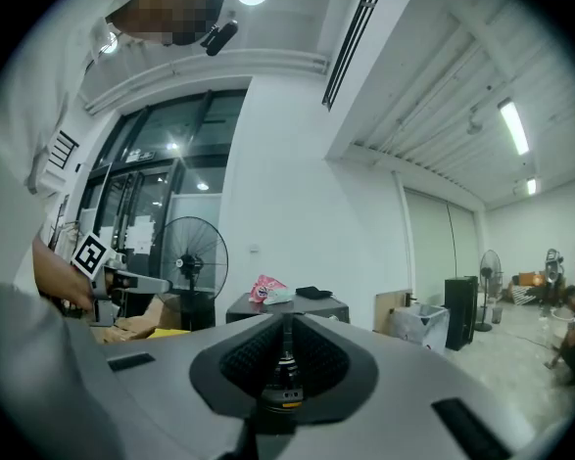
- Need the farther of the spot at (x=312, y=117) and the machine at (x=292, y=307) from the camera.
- The spot at (x=312, y=117) is further.
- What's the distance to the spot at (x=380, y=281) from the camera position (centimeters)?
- Roughly 155.8 centimeters from the viewpoint.
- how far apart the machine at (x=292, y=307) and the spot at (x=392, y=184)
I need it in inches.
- About 89.5 inches apart.
